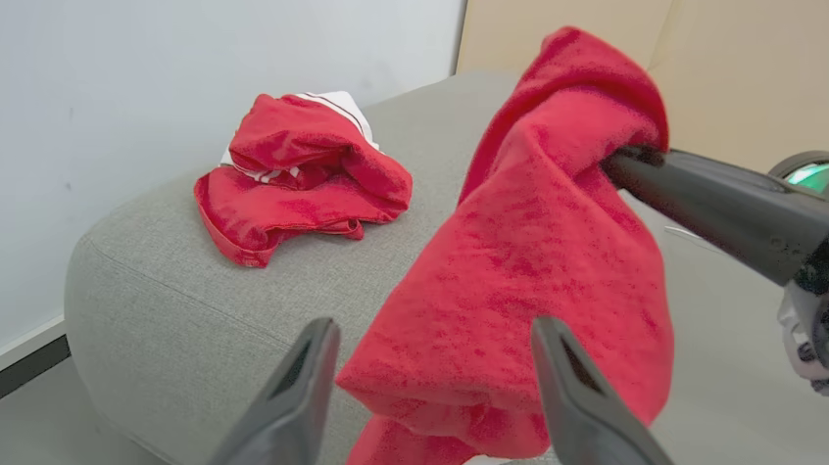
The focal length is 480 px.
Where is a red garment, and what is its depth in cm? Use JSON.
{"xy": [347, 190], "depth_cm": 44.9}
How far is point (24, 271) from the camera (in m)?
0.623
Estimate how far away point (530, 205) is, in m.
0.139
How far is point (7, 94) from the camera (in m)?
0.532
